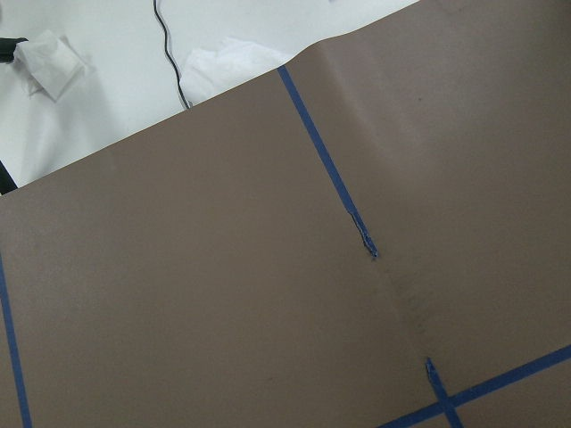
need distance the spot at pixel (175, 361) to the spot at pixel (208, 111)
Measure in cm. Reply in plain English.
Straight-line distance, the spot at pixel (175, 361) to the spot at pixel (208, 111): 28.7 cm.

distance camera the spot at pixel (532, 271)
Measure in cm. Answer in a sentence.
The camera sees the spot at pixel (532, 271) at a depth of 39.3 cm.

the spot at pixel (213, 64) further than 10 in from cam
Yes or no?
Yes

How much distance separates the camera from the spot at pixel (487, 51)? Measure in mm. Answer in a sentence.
In this image, the depth of the spot at pixel (487, 51) is roughly 459 mm.

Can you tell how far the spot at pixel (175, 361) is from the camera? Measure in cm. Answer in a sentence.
The spot at pixel (175, 361) has a depth from the camera of 43.0 cm.

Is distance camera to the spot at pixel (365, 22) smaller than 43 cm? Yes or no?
No

